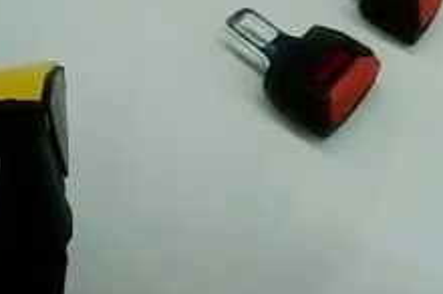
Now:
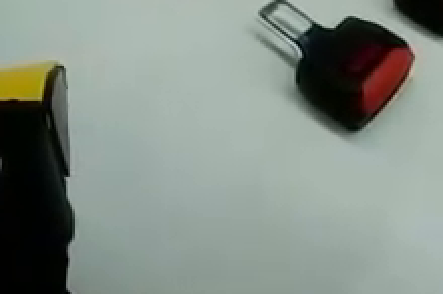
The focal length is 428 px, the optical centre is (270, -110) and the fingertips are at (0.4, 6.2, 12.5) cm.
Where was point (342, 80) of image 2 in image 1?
[309, 88]
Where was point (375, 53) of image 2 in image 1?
[341, 61]
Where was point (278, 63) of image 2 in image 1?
[246, 71]
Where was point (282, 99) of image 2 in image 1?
[251, 107]
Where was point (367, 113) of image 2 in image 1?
[335, 121]
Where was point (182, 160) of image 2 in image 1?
[155, 167]
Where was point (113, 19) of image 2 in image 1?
[82, 25]
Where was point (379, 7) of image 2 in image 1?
[345, 15]
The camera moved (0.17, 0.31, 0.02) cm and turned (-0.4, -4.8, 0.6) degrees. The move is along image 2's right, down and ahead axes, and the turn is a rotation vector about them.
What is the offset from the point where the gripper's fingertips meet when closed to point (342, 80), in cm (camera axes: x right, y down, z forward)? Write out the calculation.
Match in image 1: (309, 88)
Lens distortion: too large to triangulate
Depth by eye ≈ 18.6 cm
Right of the camera ≈ 3.4 cm
Down from the camera ≈ 8.9 cm
From the fingertips = (right, down, depth) - fingertips = (3.4, 8.9, 18.6) - (0.4, 6.2, 12.5) = (3.0, 2.7, 6.1) cm
If I closed now, would that point be between the fingertips? no
